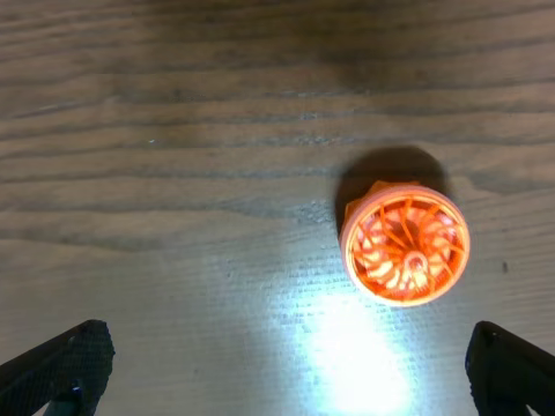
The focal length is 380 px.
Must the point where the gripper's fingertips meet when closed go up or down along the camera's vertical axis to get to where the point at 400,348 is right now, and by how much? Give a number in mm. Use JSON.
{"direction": "down", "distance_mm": 38}

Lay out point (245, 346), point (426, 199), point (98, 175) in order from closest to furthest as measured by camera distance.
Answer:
point (426, 199) → point (98, 175) → point (245, 346)

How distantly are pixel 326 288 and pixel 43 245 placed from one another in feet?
0.462

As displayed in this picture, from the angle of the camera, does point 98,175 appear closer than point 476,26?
No

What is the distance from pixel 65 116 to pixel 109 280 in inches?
3.17

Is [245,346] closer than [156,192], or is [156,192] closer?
[156,192]

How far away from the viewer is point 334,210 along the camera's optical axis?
0.173 metres

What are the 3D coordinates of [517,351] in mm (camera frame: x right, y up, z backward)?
(51, -31, -78)

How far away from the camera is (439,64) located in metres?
0.154

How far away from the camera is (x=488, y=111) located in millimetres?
158

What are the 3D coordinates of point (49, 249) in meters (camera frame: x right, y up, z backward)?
(-0.113, -0.020, -0.186)

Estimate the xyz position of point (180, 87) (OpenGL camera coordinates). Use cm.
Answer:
(-4.1, 5.2, -16.1)

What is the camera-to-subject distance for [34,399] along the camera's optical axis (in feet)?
0.231

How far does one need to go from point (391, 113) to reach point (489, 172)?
52mm

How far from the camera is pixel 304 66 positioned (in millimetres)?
157

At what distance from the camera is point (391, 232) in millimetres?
148

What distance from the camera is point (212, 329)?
194 mm

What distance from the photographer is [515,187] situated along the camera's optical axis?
166mm

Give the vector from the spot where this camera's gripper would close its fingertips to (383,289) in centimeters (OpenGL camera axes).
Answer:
(4.4, 0.0, -6.2)

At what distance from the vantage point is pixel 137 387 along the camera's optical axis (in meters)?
0.206

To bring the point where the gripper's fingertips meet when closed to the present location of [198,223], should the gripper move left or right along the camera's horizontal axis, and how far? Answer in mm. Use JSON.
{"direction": "left", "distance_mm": 38}

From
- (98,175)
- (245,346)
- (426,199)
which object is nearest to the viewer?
(426,199)

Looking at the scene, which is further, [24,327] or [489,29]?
[24,327]

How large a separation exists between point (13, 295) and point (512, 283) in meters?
0.251

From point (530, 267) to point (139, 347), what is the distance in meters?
0.200

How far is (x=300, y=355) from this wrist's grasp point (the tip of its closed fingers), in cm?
10.9

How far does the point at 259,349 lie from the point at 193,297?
0.044 meters
